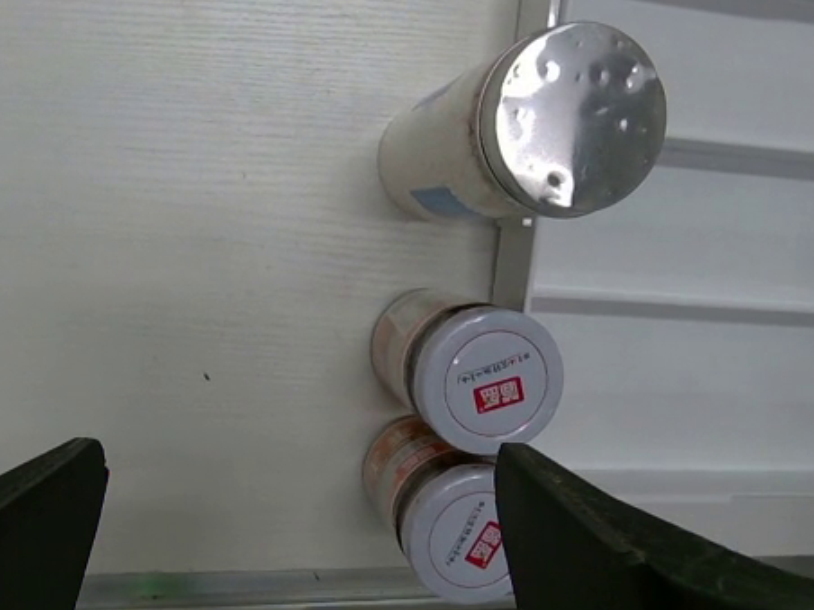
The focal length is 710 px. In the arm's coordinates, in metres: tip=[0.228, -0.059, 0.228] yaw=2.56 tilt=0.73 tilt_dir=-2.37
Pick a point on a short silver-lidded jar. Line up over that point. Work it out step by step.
Short silver-lidded jar: at (548, 128)
Going straight down, the gripper lands at: (232, 335)
Offset right in the picture ≈ 0.089 m
Offset up in the picture ≈ 0.080 m
Picture right, in the arm's axes = (cos(yaw), sin(yaw)) = (cos(2.56), sin(2.56)) = (-0.836, 0.549)
Picture up, in the arm's axes = (-sin(yaw), cos(yaw)) = (-0.549, -0.836)
Move = offset right * picture right + offset up * picture up = 0.089 * (-0.836, 0.549) + 0.080 * (-0.549, -0.836) = (-0.118, -0.018) m
Goal = tip + move = (0.228, -0.059) + (-0.118, -0.018) = (0.110, -0.077) m
Distance to move = sqrt((-0.118)^2 + (-0.018)^2) = 0.119 m
Lined up already (within 0.02 m)? 0.119 >= 0.02, so no
